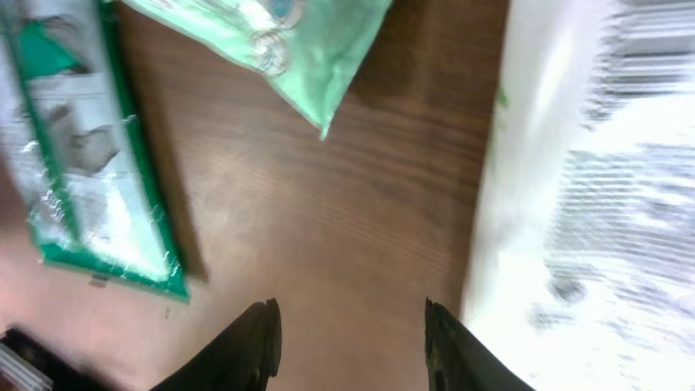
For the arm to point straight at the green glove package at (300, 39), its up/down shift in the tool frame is 7.0 centimeters up.
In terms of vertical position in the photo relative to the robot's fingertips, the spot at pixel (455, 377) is further down.
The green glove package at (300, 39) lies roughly 8.1 centimeters from the fingertips.
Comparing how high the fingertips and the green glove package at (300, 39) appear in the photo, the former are lower.
